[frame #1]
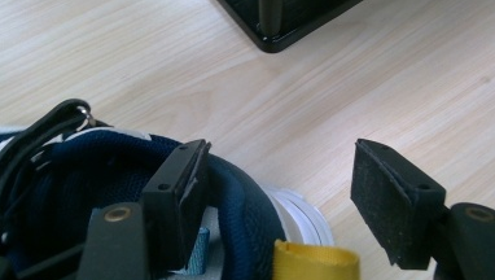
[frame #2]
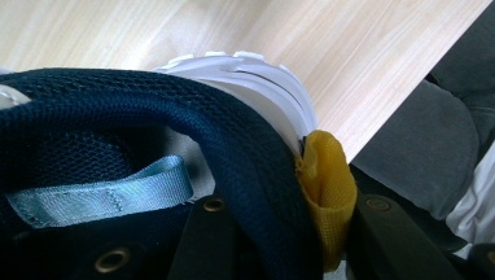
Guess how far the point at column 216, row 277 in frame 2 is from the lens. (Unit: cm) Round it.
5 centimeters

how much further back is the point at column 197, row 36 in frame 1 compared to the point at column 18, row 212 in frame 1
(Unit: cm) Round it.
8 centimeters

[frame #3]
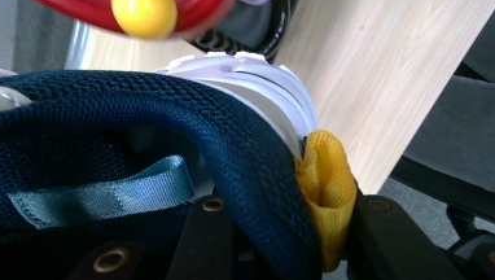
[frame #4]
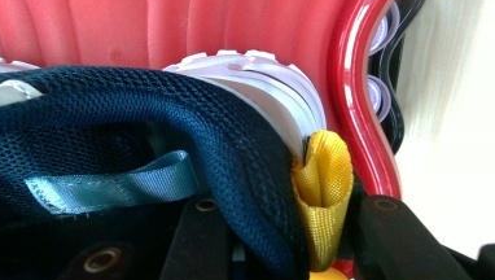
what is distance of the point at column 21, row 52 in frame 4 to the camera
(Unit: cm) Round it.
14 centimeters

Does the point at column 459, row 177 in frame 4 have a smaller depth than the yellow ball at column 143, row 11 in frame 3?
nope

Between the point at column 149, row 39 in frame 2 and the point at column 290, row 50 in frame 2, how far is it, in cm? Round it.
15 centimeters

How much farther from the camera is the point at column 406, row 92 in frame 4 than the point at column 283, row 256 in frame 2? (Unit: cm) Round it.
33 centimeters

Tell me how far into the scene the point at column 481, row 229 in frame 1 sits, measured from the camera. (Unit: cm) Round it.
6 centimeters

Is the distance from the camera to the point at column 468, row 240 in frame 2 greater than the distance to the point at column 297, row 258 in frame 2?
yep

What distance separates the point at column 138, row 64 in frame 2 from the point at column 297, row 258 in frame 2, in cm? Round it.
30 centimeters

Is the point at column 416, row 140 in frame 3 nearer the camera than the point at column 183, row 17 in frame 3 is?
nope

